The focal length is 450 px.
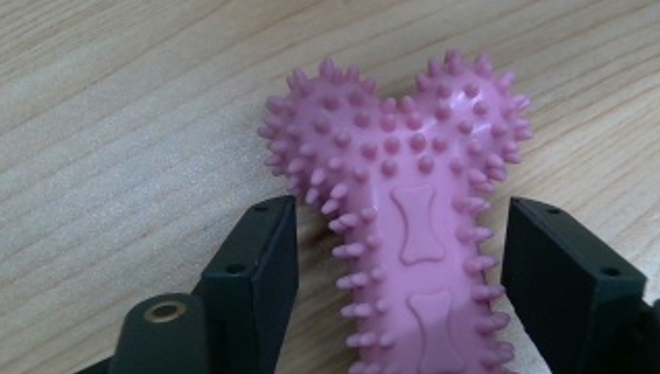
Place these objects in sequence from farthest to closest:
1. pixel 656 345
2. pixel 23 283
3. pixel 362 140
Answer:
pixel 23 283 → pixel 362 140 → pixel 656 345

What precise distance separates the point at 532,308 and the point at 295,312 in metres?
0.055

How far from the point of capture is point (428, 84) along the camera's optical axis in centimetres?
8.1

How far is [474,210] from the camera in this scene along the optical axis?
76mm

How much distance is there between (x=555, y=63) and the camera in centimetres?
12.4

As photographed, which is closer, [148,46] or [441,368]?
[441,368]

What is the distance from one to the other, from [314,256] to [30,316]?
0.070 meters

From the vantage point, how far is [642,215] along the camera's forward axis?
0.371ft

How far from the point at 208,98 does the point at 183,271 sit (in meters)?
0.046

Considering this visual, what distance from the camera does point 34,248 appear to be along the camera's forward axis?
116 millimetres

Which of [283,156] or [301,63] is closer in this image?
[283,156]

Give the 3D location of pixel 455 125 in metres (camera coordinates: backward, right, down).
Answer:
(-0.078, 0.022, -0.011)

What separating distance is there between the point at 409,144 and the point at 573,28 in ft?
0.277

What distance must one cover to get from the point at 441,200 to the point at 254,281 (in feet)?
0.109

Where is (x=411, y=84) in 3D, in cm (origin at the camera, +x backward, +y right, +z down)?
(-12.4, 2.3, -2.8)

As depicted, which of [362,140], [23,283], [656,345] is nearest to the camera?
[656,345]

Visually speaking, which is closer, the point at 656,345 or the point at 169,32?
the point at 656,345

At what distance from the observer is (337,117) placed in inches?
3.14

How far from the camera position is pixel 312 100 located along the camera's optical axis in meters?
0.082

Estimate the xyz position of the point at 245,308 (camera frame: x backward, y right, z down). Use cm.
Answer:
(-6.8, -1.2, 1.8)

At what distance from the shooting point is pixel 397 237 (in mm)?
74

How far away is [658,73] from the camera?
123mm

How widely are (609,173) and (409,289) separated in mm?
79
